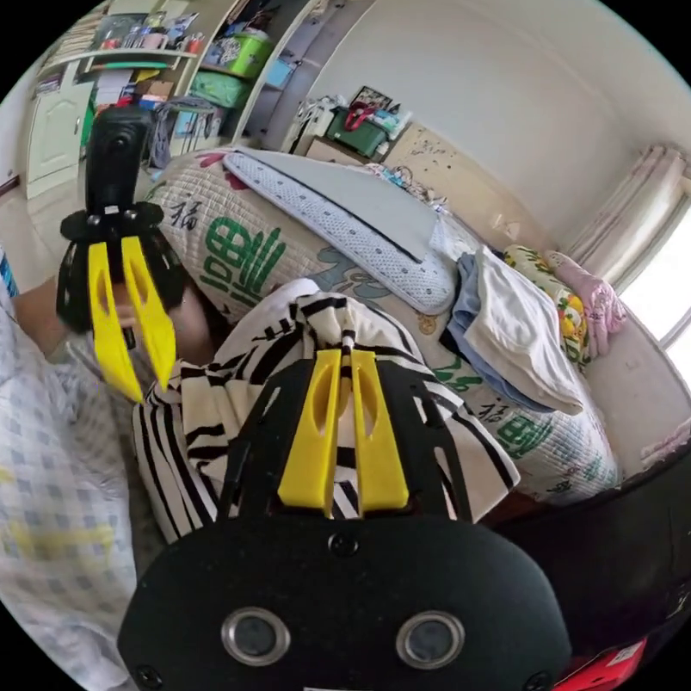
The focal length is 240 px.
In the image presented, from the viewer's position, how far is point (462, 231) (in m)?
1.660

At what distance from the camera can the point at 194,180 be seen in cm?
31.0

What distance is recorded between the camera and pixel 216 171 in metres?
0.316

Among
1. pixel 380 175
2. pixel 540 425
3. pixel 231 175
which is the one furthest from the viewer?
pixel 380 175

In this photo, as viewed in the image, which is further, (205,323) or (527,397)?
(205,323)

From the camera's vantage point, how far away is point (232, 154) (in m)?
0.328

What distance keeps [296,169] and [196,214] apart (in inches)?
8.63

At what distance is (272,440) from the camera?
2.85 inches

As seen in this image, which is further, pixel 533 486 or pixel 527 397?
pixel 533 486

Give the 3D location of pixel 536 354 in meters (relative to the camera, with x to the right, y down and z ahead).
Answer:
(0.322, 0.013, 0.333)

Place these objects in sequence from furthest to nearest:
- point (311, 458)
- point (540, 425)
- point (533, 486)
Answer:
point (533, 486)
point (540, 425)
point (311, 458)

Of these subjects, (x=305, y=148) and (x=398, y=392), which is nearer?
(x=398, y=392)

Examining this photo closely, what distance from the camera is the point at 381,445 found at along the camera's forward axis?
0.071 m

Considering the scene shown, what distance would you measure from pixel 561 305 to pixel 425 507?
1530 millimetres

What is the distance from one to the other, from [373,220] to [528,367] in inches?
14.51

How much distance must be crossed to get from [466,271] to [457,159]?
2.128 m

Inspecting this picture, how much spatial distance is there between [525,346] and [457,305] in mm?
136

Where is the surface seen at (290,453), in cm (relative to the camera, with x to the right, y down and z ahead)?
(-1.7, 3.3, 6.8)

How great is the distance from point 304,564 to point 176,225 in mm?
479

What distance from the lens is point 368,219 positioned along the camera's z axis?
400 mm

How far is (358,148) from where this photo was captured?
171.5cm

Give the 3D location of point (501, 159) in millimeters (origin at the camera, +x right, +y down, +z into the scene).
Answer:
(1446, -1763, 1595)

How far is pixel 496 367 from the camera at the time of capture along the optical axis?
0.352m
